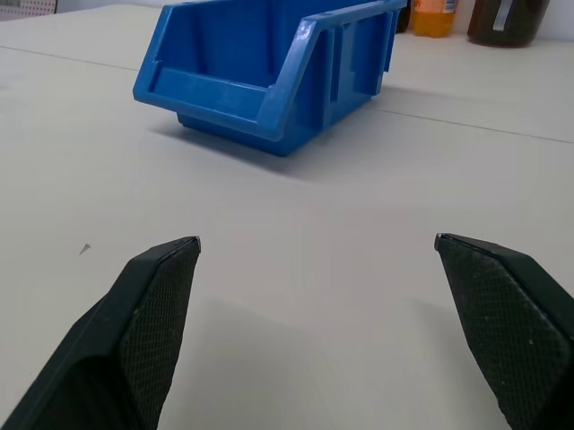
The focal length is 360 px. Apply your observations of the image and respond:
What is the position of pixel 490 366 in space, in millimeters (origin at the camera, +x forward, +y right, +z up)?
(75, 45, -33)

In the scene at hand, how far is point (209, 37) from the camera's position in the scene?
281 mm

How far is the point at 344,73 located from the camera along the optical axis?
0.842 ft

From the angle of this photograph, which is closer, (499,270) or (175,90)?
(499,270)

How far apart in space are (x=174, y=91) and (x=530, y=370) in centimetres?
23.8

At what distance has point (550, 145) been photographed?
0.247 m

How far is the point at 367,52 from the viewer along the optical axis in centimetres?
27.9

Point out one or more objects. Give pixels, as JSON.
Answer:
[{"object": "blue bin", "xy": [269, 71]}]

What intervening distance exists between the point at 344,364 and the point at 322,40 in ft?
0.601

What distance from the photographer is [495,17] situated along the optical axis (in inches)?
19.09

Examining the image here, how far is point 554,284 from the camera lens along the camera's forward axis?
0.067 m

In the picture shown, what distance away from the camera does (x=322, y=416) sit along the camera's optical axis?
101mm

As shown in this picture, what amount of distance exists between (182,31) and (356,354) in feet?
0.829

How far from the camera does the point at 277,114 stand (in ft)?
0.653

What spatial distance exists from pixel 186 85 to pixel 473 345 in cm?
21.8

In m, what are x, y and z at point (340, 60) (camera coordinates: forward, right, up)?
(0.240, 0.040, 0.106)

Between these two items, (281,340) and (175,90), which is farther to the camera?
(175,90)

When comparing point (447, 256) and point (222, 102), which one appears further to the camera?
point (222, 102)
